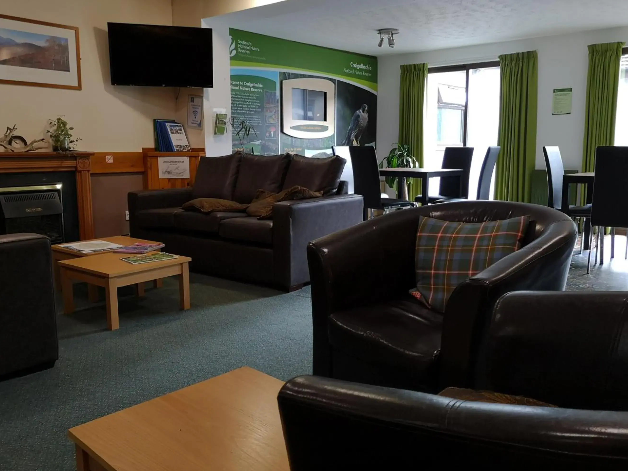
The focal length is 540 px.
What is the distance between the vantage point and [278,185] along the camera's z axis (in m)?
4.54

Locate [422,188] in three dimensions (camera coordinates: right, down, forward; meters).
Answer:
(1.11, -0.48, 5.54)

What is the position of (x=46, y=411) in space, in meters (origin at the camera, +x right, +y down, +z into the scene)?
(-1.03, 0.68, 2.10)

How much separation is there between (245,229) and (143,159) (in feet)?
7.60

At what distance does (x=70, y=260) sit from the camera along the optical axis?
3200mm

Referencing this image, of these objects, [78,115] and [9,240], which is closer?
[9,240]

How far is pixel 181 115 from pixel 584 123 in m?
4.85

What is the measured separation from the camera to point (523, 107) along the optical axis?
704 cm

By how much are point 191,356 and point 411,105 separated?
6459 millimetres

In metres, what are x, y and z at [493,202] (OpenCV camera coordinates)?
(0.78, -0.15, 2.33)

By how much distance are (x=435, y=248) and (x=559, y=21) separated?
5.18m

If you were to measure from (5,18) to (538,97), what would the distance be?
19.8 feet

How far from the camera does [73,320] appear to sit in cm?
322

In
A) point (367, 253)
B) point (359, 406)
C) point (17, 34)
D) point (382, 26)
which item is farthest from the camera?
point (382, 26)

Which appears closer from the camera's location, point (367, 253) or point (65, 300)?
point (367, 253)

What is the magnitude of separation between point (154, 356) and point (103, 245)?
4.09 ft

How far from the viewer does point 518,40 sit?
7.09 meters

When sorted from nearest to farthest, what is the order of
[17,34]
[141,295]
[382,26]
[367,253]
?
[367,253] < [141,295] < [17,34] < [382,26]

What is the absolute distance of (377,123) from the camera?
8.72 meters

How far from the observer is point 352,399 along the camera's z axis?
2.25 ft

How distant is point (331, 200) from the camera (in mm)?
4063

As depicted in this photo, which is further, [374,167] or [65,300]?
[374,167]

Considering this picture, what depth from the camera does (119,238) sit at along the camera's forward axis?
3.97m
